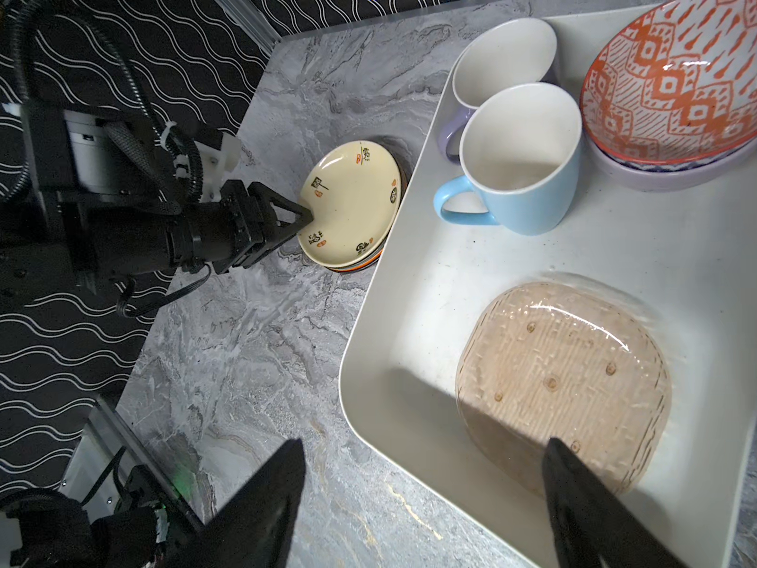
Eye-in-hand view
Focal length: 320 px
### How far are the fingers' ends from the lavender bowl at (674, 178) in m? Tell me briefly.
roughly 0.232 m

